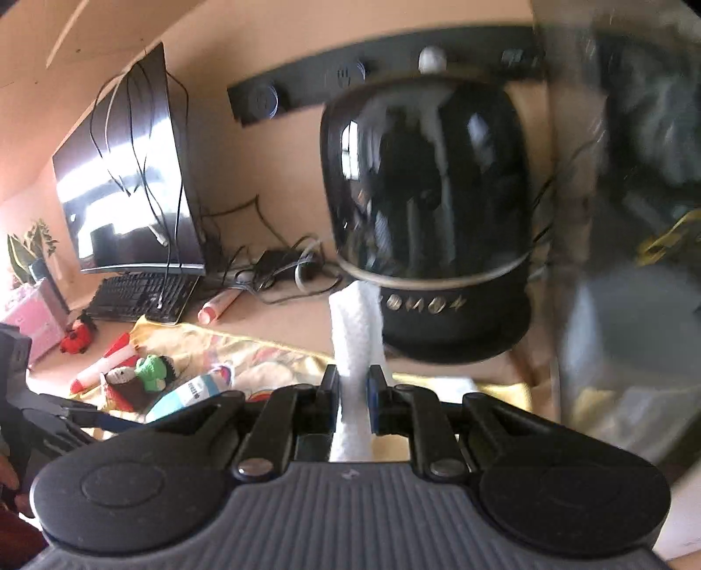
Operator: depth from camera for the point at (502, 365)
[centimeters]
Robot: 33.1 centimeters
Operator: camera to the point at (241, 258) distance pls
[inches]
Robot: 25.8 inches
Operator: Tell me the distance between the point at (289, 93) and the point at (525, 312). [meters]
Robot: 0.445 meters
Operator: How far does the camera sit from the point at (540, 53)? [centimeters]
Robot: 26.5 centimeters
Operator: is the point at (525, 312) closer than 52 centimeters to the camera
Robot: yes
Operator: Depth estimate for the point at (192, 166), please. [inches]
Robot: 23.0 inches
